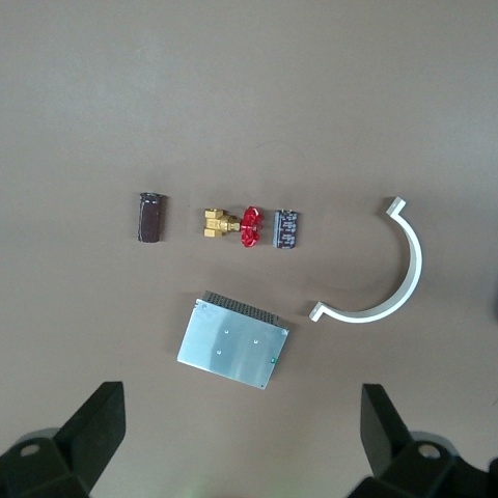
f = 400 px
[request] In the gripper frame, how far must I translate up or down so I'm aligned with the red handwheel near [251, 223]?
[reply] It's 0.070 m up in the gripper's frame.
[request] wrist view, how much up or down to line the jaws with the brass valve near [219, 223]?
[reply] That's 0.069 m up, gripper frame.
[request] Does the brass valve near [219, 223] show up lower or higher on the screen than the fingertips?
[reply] In the image, the brass valve near [219, 223] appears higher than the fingertips.
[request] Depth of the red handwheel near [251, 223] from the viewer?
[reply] Looks like 0.499 m.
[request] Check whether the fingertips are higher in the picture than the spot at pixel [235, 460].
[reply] Yes.
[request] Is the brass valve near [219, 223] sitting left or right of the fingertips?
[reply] My answer: left.
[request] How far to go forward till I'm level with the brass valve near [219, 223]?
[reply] Close to 0.360 m.
